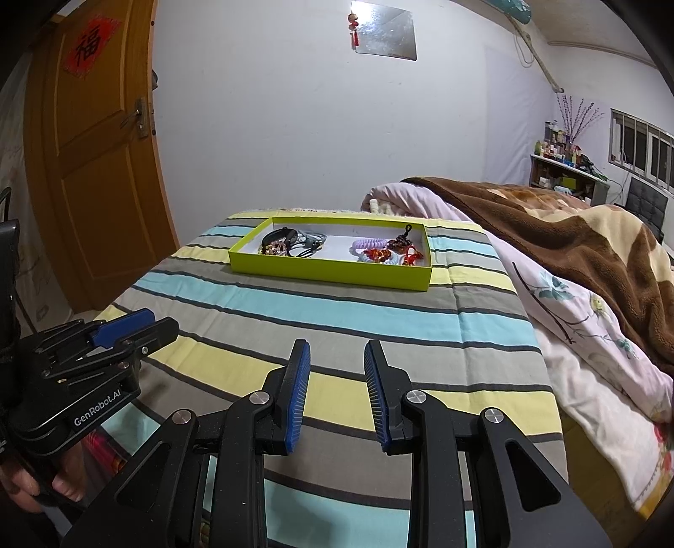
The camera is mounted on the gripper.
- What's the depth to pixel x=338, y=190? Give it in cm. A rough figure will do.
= 143
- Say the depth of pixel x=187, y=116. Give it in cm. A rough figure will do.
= 97
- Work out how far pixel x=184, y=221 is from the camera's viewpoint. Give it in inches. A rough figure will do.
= 50
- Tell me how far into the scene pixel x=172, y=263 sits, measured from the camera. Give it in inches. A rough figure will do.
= 16
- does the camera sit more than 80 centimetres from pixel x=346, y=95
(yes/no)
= Yes.
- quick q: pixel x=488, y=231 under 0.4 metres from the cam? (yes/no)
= No.
